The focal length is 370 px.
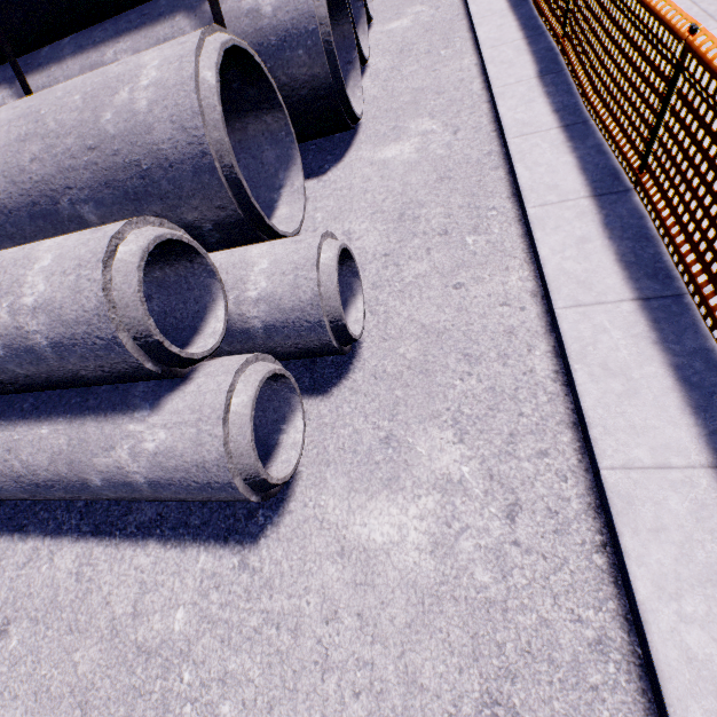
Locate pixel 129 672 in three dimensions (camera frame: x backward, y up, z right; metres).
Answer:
(-2.47, -2.13, -1.55)

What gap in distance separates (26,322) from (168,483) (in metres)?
1.27

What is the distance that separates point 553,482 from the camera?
237 centimetres

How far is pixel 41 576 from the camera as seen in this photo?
120 inches

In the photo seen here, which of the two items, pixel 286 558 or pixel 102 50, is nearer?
pixel 286 558

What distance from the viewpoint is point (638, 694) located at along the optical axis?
5.86 feet

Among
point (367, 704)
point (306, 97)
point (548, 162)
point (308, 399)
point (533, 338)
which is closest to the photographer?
point (367, 704)

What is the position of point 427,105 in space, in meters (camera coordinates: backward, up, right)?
(-5.40, 3.71, 1.02)

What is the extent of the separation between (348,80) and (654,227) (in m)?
5.24

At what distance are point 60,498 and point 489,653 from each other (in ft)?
10.5

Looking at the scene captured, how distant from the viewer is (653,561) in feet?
6.31

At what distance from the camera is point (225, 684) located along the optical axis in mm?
2286

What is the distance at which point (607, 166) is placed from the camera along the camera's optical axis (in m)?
3.54

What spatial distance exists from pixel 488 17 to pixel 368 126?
2.97 metres

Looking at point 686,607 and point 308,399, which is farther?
point 308,399

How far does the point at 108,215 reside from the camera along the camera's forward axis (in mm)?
3644

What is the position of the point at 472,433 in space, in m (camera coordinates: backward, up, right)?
(-2.69, -0.55, 0.84)

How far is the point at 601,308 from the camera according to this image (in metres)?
2.77

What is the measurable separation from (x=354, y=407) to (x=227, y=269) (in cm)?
153

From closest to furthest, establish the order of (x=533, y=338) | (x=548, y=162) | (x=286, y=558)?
(x=286, y=558), (x=533, y=338), (x=548, y=162)

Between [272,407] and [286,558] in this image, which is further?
[272,407]

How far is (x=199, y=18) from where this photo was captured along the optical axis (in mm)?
4520

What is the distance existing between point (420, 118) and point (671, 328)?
174 inches
